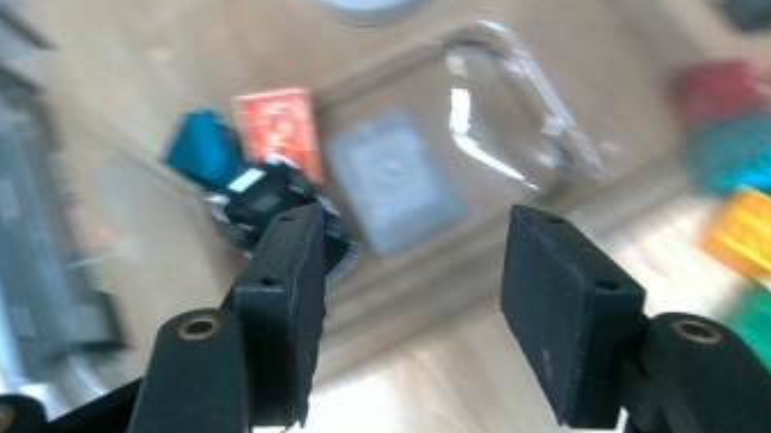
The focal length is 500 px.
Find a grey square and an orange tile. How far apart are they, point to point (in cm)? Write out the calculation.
Grey square: pixel (391, 178), depth ≈ 26.2 cm
Orange tile: pixel (279, 126), depth ≈ 24.5 cm
Difference in the image plane ≈ 6.1 cm
Depth difference = 26.2 − 24.5 = 1.7 cm
Distance = √(difference in the image plane² + depth difference²) = √(6.1² + 1.7²) = 6.3 cm
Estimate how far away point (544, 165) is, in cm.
26.1
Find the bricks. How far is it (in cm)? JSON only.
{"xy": [763, 231], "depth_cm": 22.7}
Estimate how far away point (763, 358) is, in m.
0.213
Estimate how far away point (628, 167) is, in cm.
25.9
